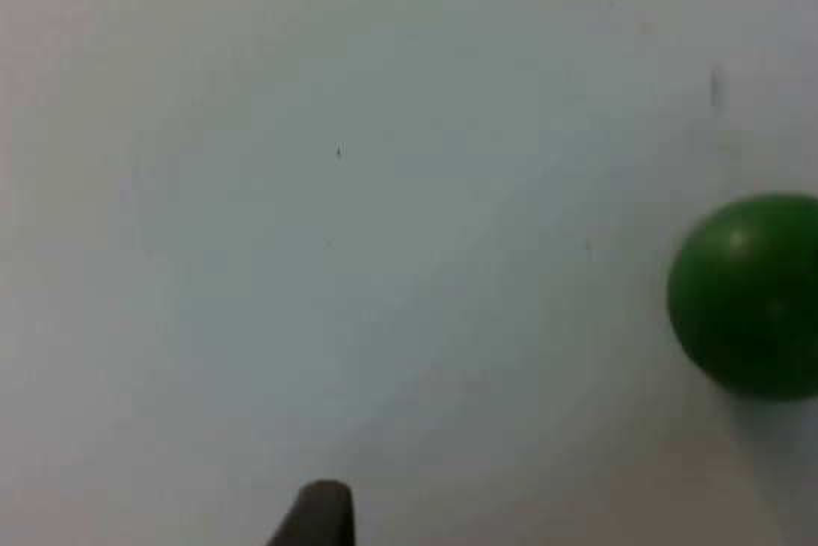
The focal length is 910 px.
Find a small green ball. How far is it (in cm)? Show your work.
Position in the image: (773, 295)
Opposite edges: (770, 193), (770, 400)
Apparent size = 400 - 193 = 207 px
Physical size ≈ 4.1 cm
Distance from the camera = focal length · physical size / apparent size = 910 · 4.1 / 207 = 18.0 cm
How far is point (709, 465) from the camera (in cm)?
20.1
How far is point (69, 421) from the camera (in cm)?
20.4
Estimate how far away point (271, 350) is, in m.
0.21
